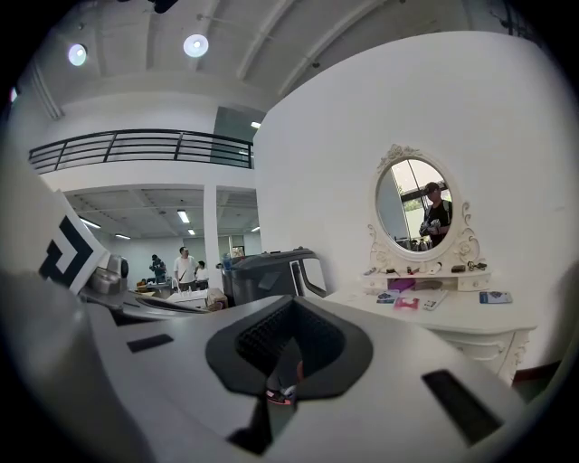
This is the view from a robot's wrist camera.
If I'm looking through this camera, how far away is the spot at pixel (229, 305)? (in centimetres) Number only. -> 122.8
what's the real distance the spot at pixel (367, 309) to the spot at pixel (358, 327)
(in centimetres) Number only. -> 64.1
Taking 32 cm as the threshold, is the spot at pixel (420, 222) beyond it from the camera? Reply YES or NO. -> YES.
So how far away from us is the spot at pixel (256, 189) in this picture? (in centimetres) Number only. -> 254.5
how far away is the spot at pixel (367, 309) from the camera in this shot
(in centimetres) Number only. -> 53.0
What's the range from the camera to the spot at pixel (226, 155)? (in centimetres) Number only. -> 253.0
